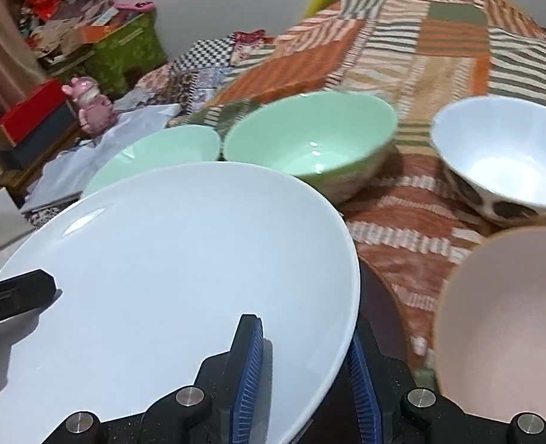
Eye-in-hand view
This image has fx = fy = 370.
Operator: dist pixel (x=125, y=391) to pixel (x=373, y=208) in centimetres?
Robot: Roughly 20.5cm
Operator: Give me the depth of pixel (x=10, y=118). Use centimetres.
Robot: Roughly 89.8cm
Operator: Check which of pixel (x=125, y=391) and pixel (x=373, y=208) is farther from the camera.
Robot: Pixel (x=373, y=208)
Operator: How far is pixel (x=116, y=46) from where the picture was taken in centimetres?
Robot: Roughly 143.3cm
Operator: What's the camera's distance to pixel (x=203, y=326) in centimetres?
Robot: Roughly 14.2cm
